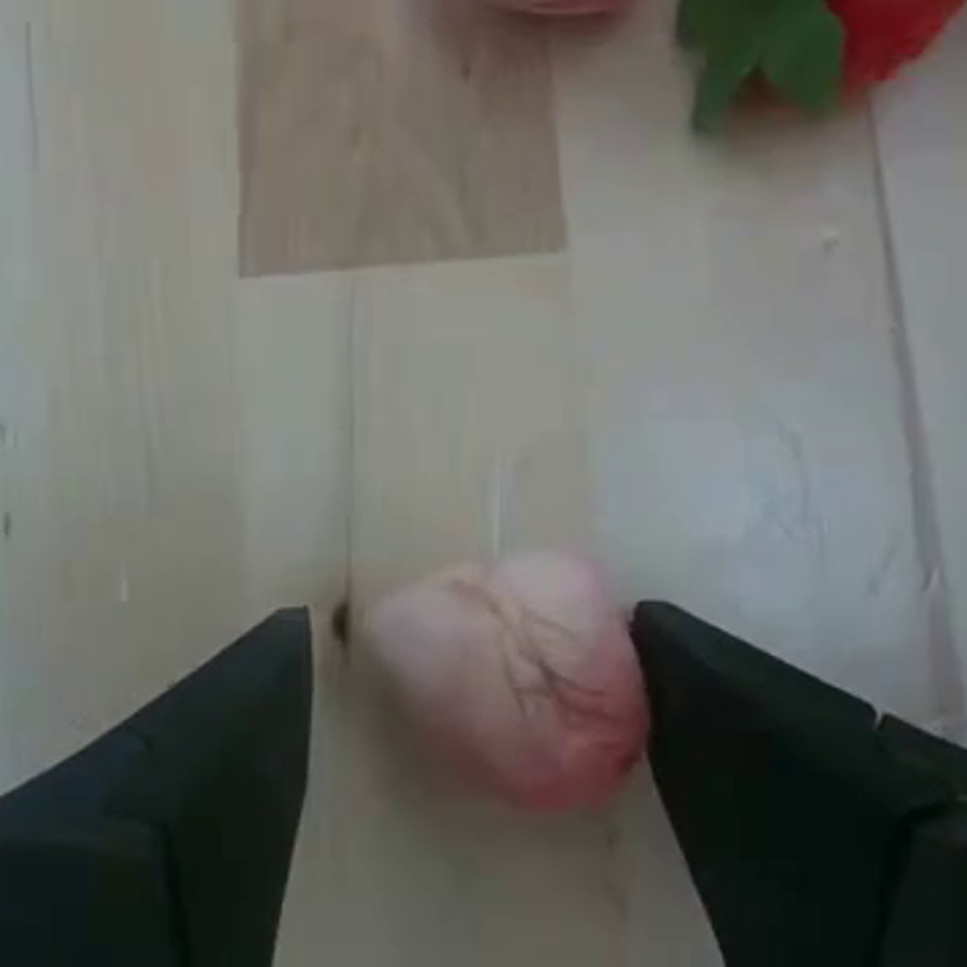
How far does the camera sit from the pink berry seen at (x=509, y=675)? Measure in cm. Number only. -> 9.8
